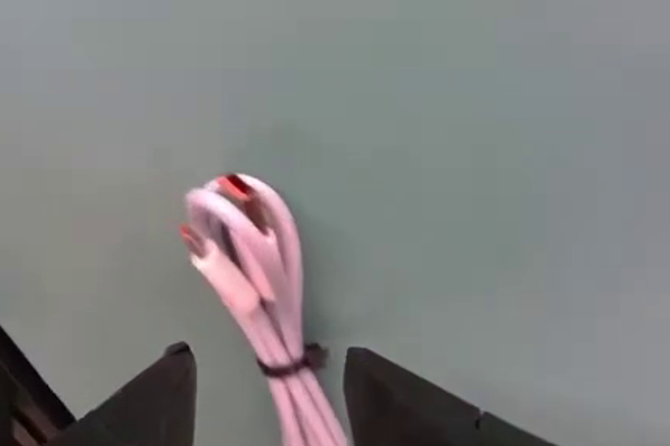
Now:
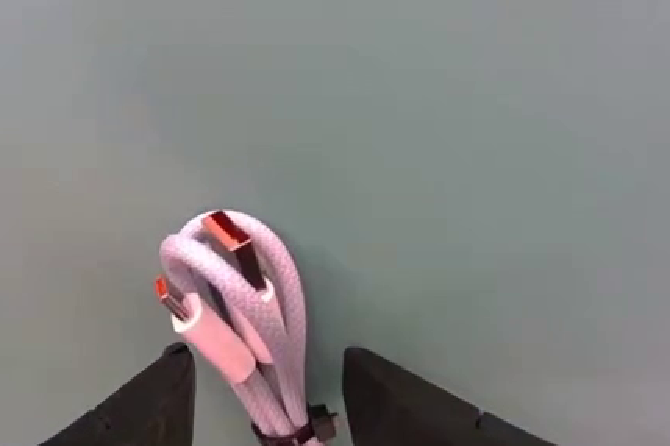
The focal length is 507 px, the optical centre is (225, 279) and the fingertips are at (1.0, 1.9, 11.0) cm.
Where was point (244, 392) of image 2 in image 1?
[248, 324]
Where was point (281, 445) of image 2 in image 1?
[279, 371]
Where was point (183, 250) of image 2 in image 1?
[203, 198]
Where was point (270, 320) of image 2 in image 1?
[272, 259]
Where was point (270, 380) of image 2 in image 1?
[272, 316]
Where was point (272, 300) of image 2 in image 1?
[273, 244]
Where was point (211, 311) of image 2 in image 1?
[223, 255]
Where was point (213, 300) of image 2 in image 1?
[225, 246]
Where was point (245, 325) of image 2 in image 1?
[251, 263]
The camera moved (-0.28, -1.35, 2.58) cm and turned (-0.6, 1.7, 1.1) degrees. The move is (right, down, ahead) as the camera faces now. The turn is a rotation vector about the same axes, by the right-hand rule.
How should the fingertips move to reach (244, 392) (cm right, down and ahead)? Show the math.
Match in image 1: (248, 324)
Lens distortion: small
Without the rotation = (248, 324) rotated by (0.6, -1.7, -1.1) degrees = (234, 318)
Disparity in y = 318 - 392 = -74 px
Pixels from centre = 318 - 279 = 39 px
Depth = (focal length * move down - pixels from centre * move ahead) / disparity = (507 * (-1.35) - 39 * 2.58) / (-74) = (-684.45 - 100.62) / (-74) = -785.07 / (-74) = 10.6 cm
Right of the camera = (x - centre x) * depth / focal length = (244 - 225) * 10.6 / 507 = 0.4 cm
Down from the camera = (y - centre y) * depth / focal length = (392 - 279) * 10.6 / 507 = 2.4 cm
Offset = (right, down, depth) - fingertips = (0.4, 2.4, 10.6) - (1.0, 1.9, 11.0) = (-0.6, 0.5, -0.4) cm
Between the fingers? yes
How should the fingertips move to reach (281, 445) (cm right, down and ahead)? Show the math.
Match in image 1: (279, 371)
Lens distortion: small
Without the rotation = (279, 371) rotated by (0.6, -1.7, -1.1) degrees = (265, 364)
Disparity in y = 364 - 445 = -81 px
Pixels from centre = 364 - 279 = 85 px
Depth = (focal length * move down - pixels from centre * move ahead) / disparity = (507 * (-1.35) - 85 * 2.58) / (-81) = (-684.45 - 219.3) / (-81) = -903.75 / (-81) = 11.2 cm
Right of the camera = (x - centre x) * depth / focal length = (281 - 225) * 11.2 / 507 = 1.2 cm
Down from the camera = (y - centre y) * depth / focal length = (445 - 279) * 11.2 / 507 = 3.7 cm
Offset = (right, down, depth) - fingertips = (1.2, 3.7, 11.2) - (1.0, 1.9, 11.0) = (0.2, 1.8, 0.2) cm
Between the fingers? maybe
